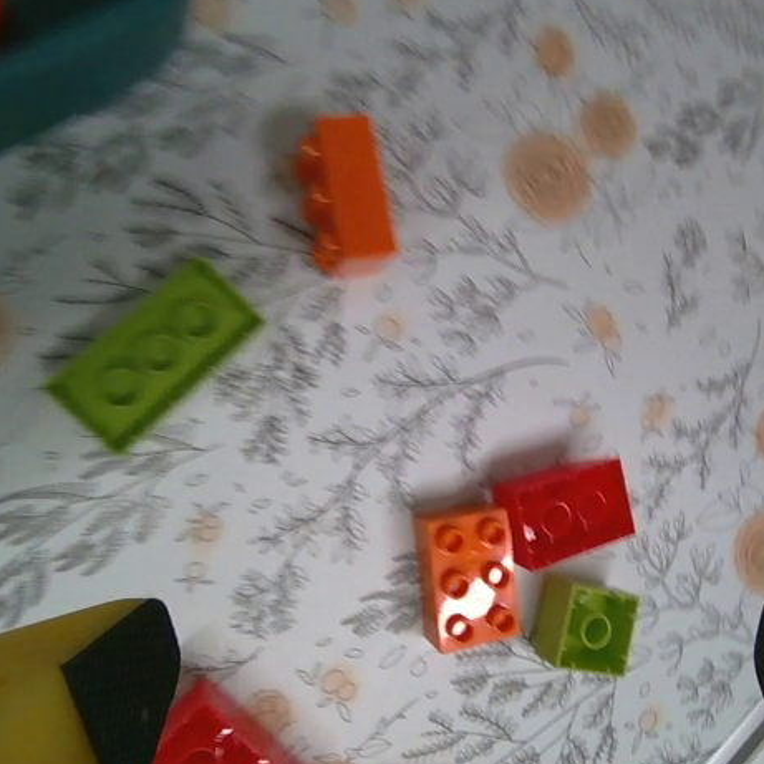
> Would sliding the flat green brick at <154, 350> a little leftward in the image bring it nearer to the red brick at <565, 511>?
no
> Reading the picture upward from its lower edge, which comes last, the red brick at <565, 511> or the flat green brick at <154, 350>?
the flat green brick
> If I want to set a napkin beside the red brick at <565, 511> on the side away from the orange brick at <345, 193>, which side of the red brick at <565, 511> is that in the image, right or left?
right
> To keep the flat green brick at <154, 350> in view, which half of the photo should you cover, the left or right?
right
